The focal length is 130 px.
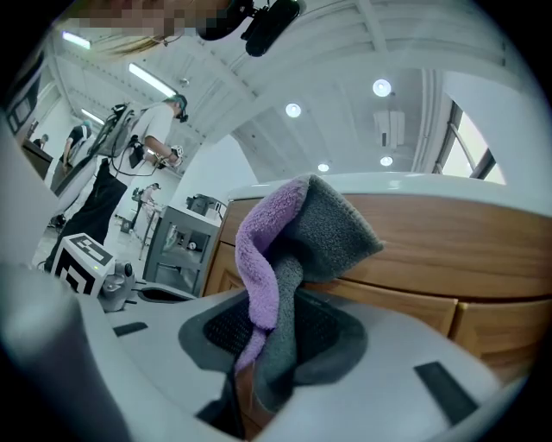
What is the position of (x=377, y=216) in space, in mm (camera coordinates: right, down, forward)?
(82, -5, 90)

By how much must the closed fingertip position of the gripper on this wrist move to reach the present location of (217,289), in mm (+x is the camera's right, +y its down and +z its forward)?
(-79, 46, 63)

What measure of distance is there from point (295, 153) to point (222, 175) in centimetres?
351.6

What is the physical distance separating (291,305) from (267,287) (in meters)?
0.026

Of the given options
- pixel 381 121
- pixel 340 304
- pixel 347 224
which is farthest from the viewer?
pixel 381 121

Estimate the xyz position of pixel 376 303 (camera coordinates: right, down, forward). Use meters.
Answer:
(0.071, 0.057, 0.069)

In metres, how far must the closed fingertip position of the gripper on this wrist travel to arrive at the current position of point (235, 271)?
0.074

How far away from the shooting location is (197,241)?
220.2 centimetres

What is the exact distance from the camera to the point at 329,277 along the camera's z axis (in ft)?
0.332

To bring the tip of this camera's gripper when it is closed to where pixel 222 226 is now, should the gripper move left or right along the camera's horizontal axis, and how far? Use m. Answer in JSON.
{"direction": "left", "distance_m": 0.084}

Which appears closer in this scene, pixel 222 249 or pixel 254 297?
pixel 254 297

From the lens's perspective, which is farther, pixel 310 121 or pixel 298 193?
pixel 310 121

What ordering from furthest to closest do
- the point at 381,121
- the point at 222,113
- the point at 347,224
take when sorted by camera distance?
the point at 381,121
the point at 222,113
the point at 347,224

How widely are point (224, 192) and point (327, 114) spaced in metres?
4.059

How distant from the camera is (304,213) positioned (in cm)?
9.1

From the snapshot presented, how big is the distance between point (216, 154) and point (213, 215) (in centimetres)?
287.5

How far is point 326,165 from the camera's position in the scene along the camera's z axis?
5.448 m

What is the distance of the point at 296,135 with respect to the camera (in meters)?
4.376

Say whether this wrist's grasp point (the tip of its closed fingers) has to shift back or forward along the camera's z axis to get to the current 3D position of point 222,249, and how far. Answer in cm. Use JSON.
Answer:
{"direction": "forward", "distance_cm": 8.6}

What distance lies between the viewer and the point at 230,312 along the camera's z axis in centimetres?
6.6

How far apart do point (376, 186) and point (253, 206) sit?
152 mm

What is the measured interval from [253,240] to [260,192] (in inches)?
4.83

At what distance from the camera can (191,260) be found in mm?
877

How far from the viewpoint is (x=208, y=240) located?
89.7 centimetres

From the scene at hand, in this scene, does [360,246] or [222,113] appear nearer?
[360,246]

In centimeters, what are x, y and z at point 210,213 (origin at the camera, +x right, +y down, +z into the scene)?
(-51.7, -6.9, 96.0)

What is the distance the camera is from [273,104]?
4.901 feet
